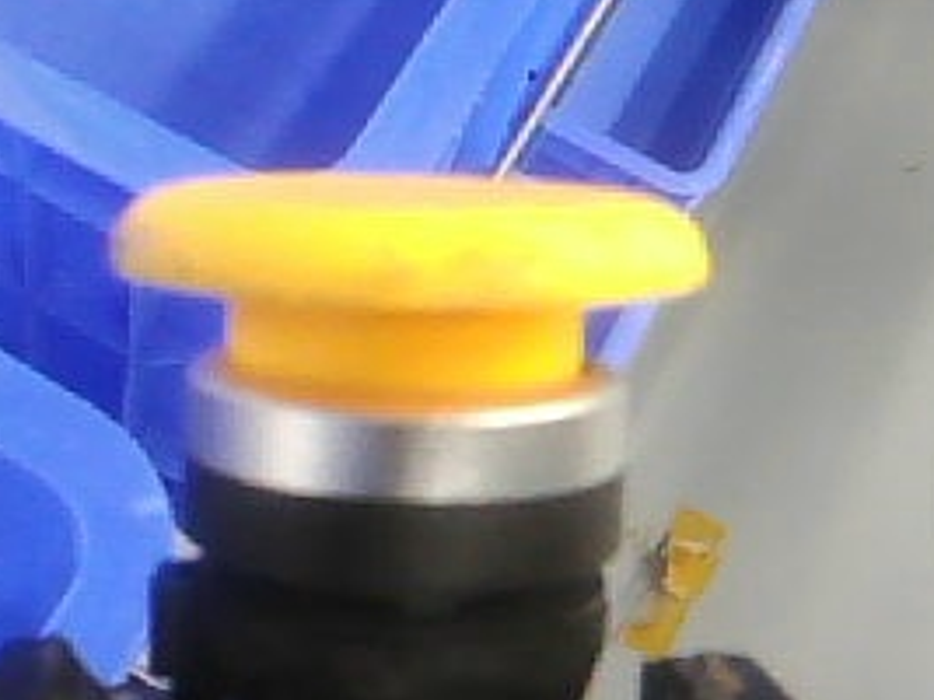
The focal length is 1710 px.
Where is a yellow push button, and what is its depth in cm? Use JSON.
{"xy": [379, 288], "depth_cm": 9.2}
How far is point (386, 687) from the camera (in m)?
0.107
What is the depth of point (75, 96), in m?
0.305
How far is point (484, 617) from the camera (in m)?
0.109
